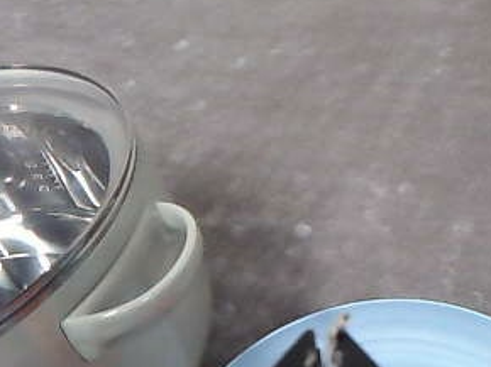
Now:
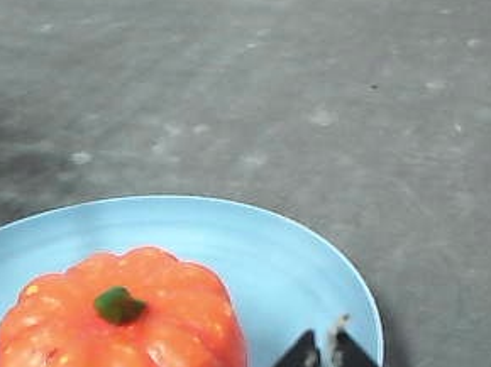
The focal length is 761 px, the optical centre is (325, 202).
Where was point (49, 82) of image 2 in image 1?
[257, 133]
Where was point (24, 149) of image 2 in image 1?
[252, 221]
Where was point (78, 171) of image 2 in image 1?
[303, 246]
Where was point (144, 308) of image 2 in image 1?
out of view
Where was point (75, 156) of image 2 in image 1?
[297, 228]
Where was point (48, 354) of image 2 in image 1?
out of view
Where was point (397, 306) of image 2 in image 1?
out of view
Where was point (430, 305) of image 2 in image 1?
out of view
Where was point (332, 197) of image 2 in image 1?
out of view
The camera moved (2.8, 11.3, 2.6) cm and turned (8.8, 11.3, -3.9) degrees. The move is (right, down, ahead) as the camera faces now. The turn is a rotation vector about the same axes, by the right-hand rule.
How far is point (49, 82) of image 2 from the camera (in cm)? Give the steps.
Match in image 1: (257, 133)
Lens distortion: small
With the camera's turn undone = (257, 133) rotated by (-8.8, -11.3, 3.9) degrees = (102, 240)
Parallax in y = 240 - 82 = 158 px
Pixels from centre = 240 - 202 = 38 px
Depth = (focal length * move down - pixels from centre * move ahead) / parallax = (761 * 11.3 - 38 * 2.6) / 158 = (8599.3 - 98.8) / 158 = 8500.5 / 158 = 53.8 cm
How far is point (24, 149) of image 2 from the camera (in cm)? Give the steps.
Match in image 1: (252, 221)
Lens distortion: small
With the camera's turn undone = (252, 221) rotated by (-8.8, -11.3, 3.9) degrees = (88, 332)
Parallax in y = 332 - 149 = 183 px
Pixels from centre = 332 - 202 = 130 px
Depth = (focal length * move down - pixels from centre * move ahead) / parallax = (761 * 11.3 - 130 * 2.6) / 183 = (8599.3 - 338) / 183 = 8261.3 / 183 = 45.1 cm
